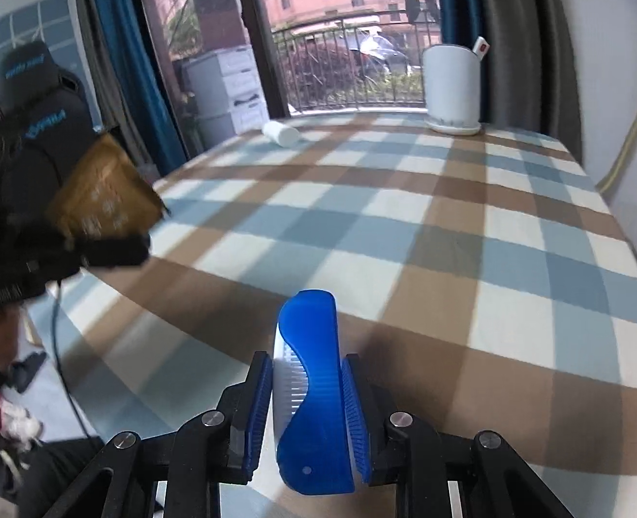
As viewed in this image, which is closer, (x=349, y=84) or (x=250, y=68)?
(x=250, y=68)

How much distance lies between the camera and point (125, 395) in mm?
168

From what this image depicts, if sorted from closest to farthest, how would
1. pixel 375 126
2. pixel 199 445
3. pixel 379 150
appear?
pixel 199 445 < pixel 379 150 < pixel 375 126

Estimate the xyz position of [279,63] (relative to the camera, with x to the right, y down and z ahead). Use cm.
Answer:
(-19.1, -101.9, 130.3)

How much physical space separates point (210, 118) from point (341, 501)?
93.04 inches

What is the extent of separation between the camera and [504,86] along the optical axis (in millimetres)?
669

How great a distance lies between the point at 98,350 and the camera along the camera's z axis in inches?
8.13

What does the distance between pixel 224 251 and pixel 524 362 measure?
278 millimetres

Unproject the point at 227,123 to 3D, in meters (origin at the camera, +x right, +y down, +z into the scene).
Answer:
(-0.651, -1.000, 1.958)

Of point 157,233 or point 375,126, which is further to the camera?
point 375,126

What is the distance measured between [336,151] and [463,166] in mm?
213

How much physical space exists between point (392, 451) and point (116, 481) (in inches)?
2.88

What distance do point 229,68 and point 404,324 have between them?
220.1cm

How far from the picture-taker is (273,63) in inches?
50.40

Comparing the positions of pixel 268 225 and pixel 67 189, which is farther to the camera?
pixel 268 225

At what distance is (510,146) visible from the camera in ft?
1.433

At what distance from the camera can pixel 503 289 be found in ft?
0.636

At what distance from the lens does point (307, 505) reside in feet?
0.349

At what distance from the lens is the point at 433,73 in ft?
1.487

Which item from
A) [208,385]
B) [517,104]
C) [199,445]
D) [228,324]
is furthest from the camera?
[517,104]

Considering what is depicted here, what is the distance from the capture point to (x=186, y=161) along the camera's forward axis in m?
1.787

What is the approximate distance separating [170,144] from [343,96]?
217.7 centimetres

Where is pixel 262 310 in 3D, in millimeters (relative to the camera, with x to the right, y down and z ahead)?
(-42, 38, 219)
